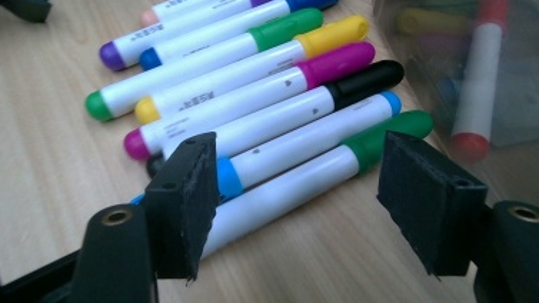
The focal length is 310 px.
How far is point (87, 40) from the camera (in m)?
0.181
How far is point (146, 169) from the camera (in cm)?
13.0
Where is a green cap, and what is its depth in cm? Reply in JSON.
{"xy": [276, 33], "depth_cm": 16.8}
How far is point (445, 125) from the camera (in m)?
0.147
